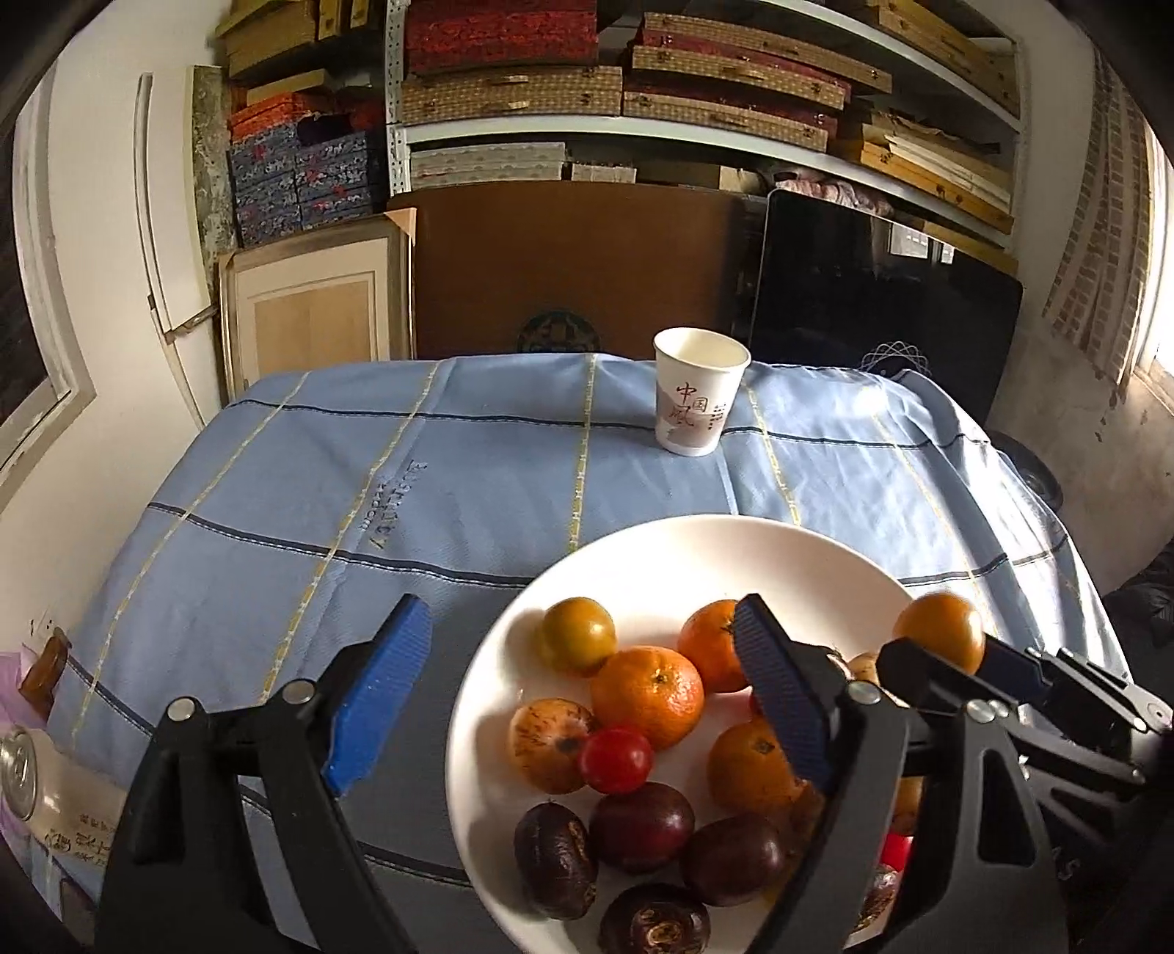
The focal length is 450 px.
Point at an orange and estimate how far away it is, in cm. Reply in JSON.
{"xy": [938, 640], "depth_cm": 10.4}
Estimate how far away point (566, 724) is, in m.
0.158
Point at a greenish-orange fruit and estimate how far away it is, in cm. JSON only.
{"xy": [577, 636], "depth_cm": 18.7}
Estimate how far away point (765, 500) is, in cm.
31.6
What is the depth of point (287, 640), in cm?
21.2
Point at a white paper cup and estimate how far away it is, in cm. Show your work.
Location: (698, 399)
Opposite edges: (655, 377), (731, 407)
Size in pixels = sqrt((731 - 655)^2 + (407 - 377)^2) = 82 px
Real size: about 6.1 cm
Depth = focal length * real size / size in pixels = 450 * 6.1 / 82 = 33.5 cm
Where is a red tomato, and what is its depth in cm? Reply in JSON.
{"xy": [615, 760], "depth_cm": 13.5}
